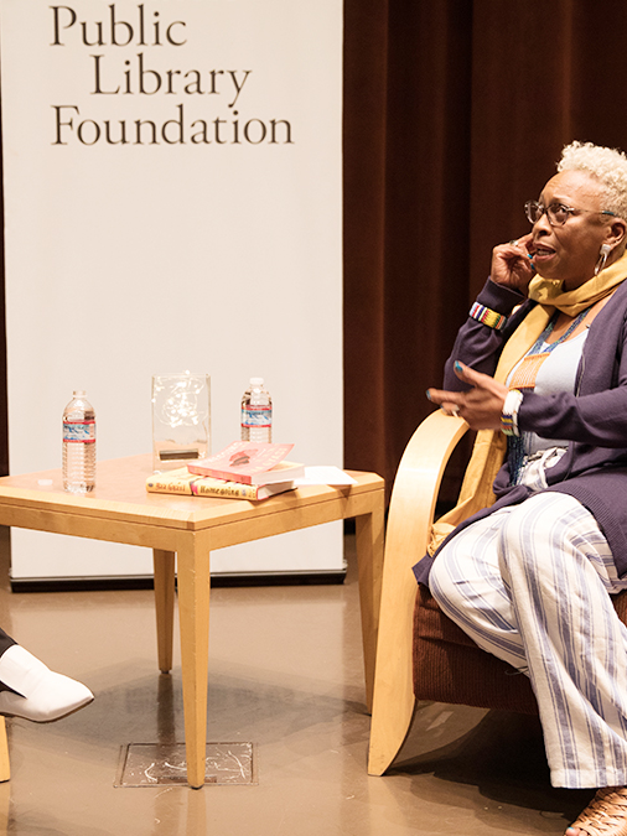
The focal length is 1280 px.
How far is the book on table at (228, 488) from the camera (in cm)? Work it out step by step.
Endpoints: (148, 476), (294, 487)
Actual size ~ 29.0 cm
Apparent size = sqrt((294 - 148)**2 + (487 - 476)**2) = 146 px
Distance = focal length * actual size / apparent size = 1280 * 29.0 / 146 = 254.2 cm
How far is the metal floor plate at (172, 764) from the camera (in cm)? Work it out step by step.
Endpoints: (122, 765), (254, 763)
Actual size ~ 26.3 cm
Apparent size = sqrt((254 - 122)**2 + (765 - 763)**2) = 132 px
Distance = focal length * actual size / apparent size = 1280 * 26.3 / 132 = 255.0 cm
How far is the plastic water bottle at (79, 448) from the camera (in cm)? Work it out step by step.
Endpoints: (79, 391), (79, 492)
Actual size ~ 20.9 cm
Apparent size = 492 - 391 = 101 px
Distance = focal length * actual size / apparent size = 1280 * 20.9 / 101 = 264.9 cm
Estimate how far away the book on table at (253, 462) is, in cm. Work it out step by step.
Endpoints: (187, 464), (303, 471)
Actual size ~ 23.6 cm
Apparent size = sqrt((303 - 187)**2 + (471 - 464)**2) = 116 px
Distance = focal length * actual size / apparent size = 1280 * 23.6 / 116 = 260.4 cm
